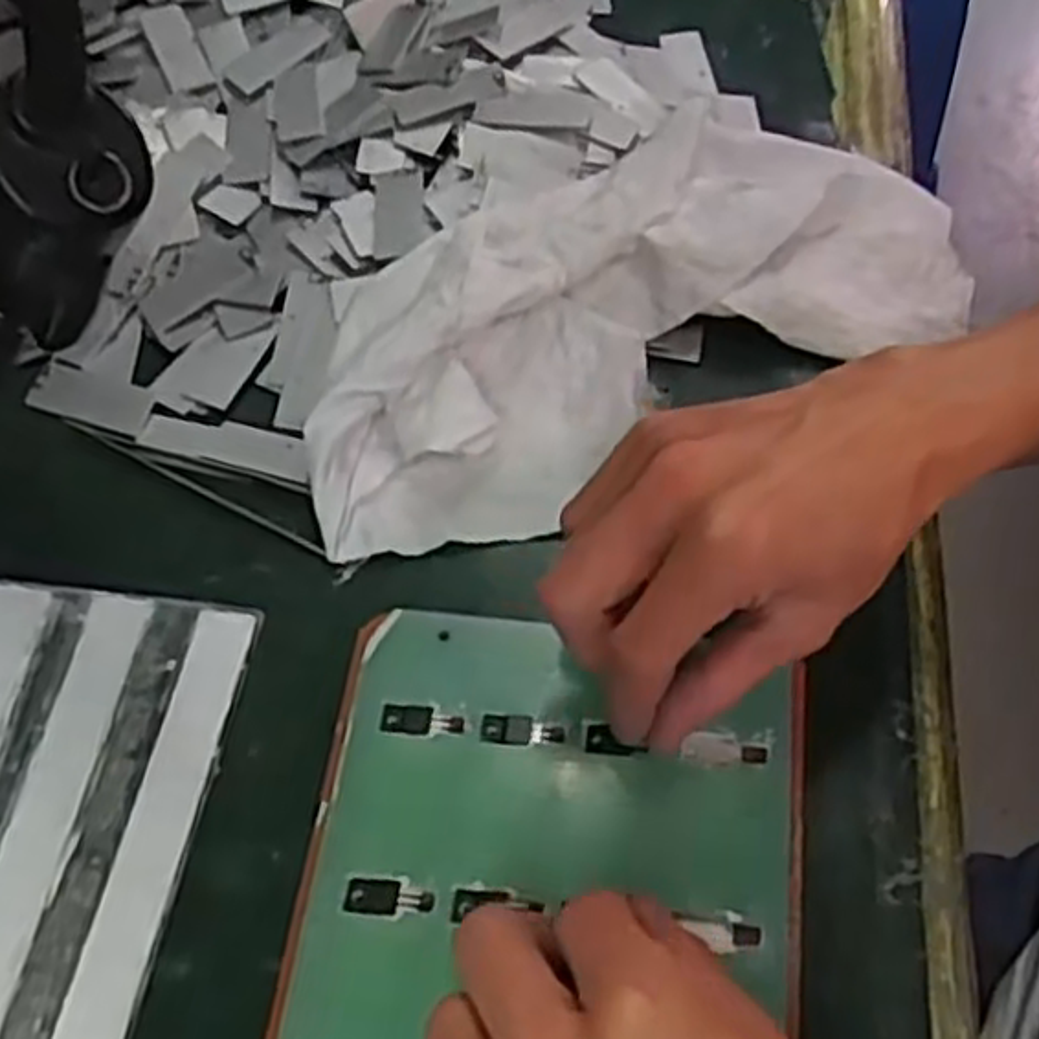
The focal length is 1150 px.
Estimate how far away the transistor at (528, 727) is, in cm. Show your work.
Edges: (480, 728), (566, 733)
Real size: about 2.8 cm
Size in the image = sqrt((566 - 480)^2 + (733 - 728)^2) = 86 px
Distance from the camera = focal length * real size / size in the image = 1150 * 2.8 / 86 = 37.4 cm
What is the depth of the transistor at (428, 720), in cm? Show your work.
Edges: (380, 716), (465, 725)
Real size: about 2.7 cm
Size in the image = sqrt((465 - 380)^2 + (725 - 716)^2) = 85 px
Distance from the camera = focal length * real size / size in the image = 1150 * 2.7 / 85 = 36.5 cm
